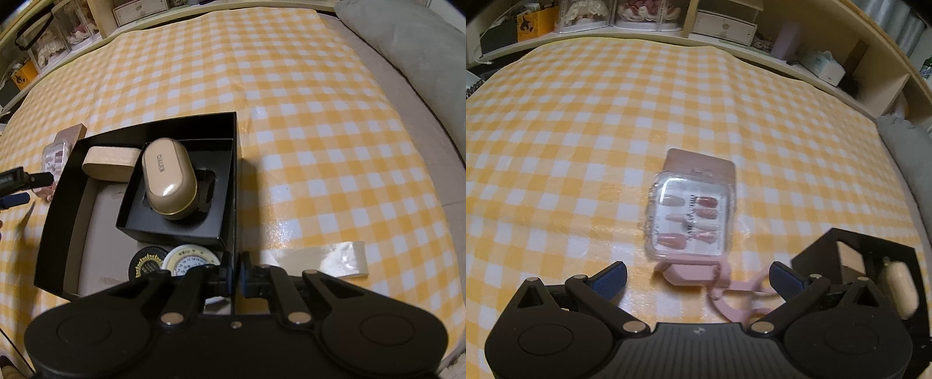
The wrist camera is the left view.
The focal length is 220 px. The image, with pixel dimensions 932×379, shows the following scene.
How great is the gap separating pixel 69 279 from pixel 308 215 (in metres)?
0.266

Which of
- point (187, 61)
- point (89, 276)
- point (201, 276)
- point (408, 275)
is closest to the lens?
point (201, 276)

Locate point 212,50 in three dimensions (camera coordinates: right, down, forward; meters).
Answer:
(-0.046, -0.276, 0.327)

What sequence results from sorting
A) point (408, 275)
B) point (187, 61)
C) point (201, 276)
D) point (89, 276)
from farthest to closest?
point (187, 61) > point (89, 276) > point (408, 275) > point (201, 276)

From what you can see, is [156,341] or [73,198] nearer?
[156,341]

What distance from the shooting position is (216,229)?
0.173 m

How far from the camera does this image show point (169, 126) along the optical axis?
19.4 centimetres

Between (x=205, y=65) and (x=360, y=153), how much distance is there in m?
0.281

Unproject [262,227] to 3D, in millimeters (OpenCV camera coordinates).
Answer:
(23, 24, 201)

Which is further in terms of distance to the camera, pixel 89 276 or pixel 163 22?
pixel 163 22

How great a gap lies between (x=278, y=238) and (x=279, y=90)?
20.8cm

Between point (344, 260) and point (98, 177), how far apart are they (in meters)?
0.281

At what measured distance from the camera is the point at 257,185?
0.220 meters

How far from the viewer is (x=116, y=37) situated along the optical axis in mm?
402

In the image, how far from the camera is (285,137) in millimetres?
242

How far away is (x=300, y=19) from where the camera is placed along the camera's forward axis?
35.3 centimetres

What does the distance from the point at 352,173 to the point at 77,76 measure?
619 millimetres

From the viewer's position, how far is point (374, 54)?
1.050 ft

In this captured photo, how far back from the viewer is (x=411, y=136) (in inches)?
9.21

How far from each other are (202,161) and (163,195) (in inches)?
2.54

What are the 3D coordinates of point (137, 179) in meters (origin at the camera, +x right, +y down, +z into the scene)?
(-0.100, -0.022, 0.203)

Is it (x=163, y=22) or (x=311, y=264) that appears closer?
(x=311, y=264)

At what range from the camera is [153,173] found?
16.0 centimetres
